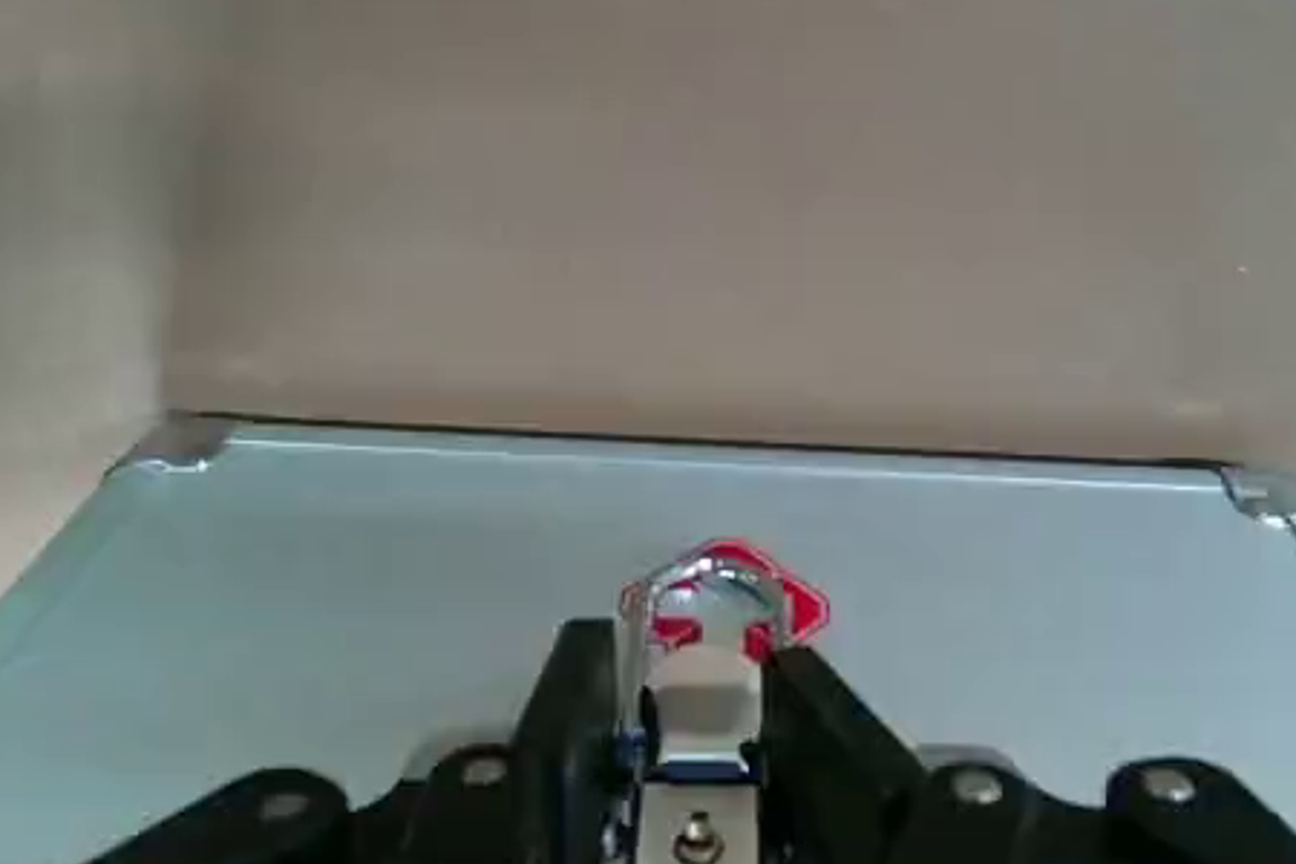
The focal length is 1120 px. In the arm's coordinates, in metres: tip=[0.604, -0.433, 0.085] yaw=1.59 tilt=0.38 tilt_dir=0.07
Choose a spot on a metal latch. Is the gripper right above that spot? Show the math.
Metal latch: at (698, 839)
Spot straight below the gripper: (706, 683)
Error right in the picture ≈ 0.000 m
Error up in the picture ≈ -0.003 m
Picture right, in the arm's axes = (cos(yaw), sin(yaw)) = (cos(1.59), sin(1.59)) = (-0.019, 1.000)
Picture up, in the arm's axes = (-sin(yaw), cos(yaw)) = (-1.000, -0.019)
Move = error right × picture right + error up × picture up = 0.000 × (-0.019, 1.000) + (-0.003) × (-1.000, -0.019) = (0.003, 0.000) m
New position = tip + move = (0.604, -0.433) + (0.003, 0.000) = (0.607, -0.433) m
Distance to move = √(0.003² + 0.000²) = 0.003 m
Lined up (within 0.02 m)? 0.003 < 0.02, so yes
